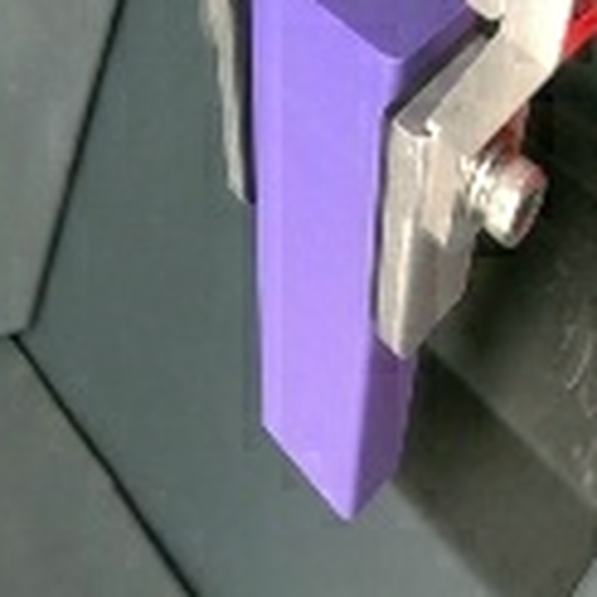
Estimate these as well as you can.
Q: If you stretched a string from the spot at pixel (x=230, y=531) straight to the spot at pixel (x=143, y=492), how long would it be (centimetres)? Digits only.
A: 6.0
Q: How far off is the spot at pixel (x=143, y=492) from whoever took this picture (centimetres)? Digits only.
A: 39.2
Q: I want to know how far the spot at pixel (x=230, y=531) is from the camera. (in centimetres) Digits only.
A: 35.7
Q: Camera-to-spot at pixel (x=157, y=332) range (centimetres)? Digits only.
A: 38.2
Q: Tell me the distance from the viewpoint to the spot at pixel (x=279, y=502). (in centimetres) Digits only.
A: 33.9
